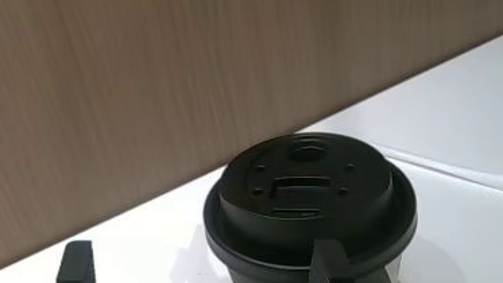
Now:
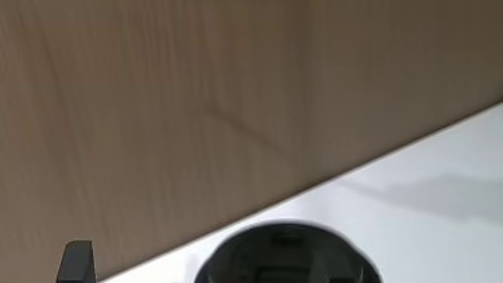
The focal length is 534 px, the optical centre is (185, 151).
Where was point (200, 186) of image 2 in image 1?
[218, 113]
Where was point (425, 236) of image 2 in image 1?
[465, 158]
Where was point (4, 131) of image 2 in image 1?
[4, 56]
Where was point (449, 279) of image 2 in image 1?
[492, 201]
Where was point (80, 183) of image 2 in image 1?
[89, 112]
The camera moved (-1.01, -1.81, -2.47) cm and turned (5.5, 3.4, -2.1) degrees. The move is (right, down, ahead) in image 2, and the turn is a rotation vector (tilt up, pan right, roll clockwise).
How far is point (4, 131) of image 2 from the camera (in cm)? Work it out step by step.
Match in image 1: (4, 56)
Lens distortion: small
With the camera's turn undone = (4, 56) rotated by (-5.5, -3.4, 2.1) degrees = (-27, 99)
Disparity in y = 99 - 131 = -32 px
Pixels from centre = 99 - 151 = -52 px
Depth = (focal length * move down - pixels from centre * move ahead) / disparity = (534 * (-1.81) - (-52) * (-2.47)) / (-32) = (-966.54 - 128.44) / (-32) = -1094.98 / (-32) = 34.2 cm
